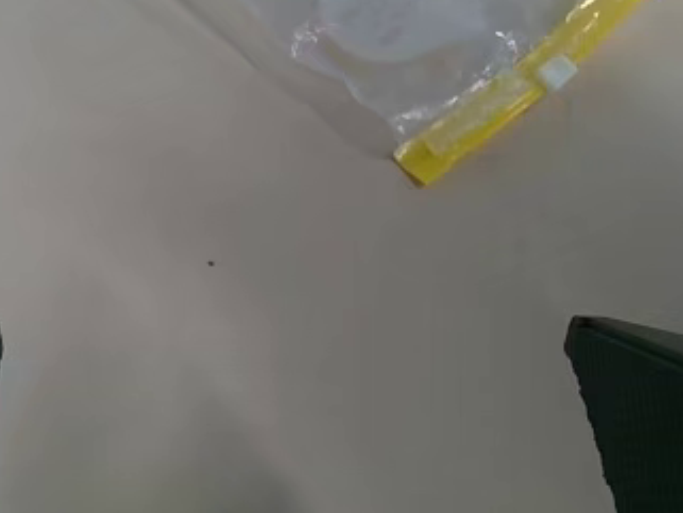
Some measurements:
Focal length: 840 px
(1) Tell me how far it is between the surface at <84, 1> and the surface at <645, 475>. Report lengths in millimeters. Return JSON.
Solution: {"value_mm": 146}
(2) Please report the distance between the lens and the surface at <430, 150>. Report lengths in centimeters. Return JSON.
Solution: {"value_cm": 18.1}
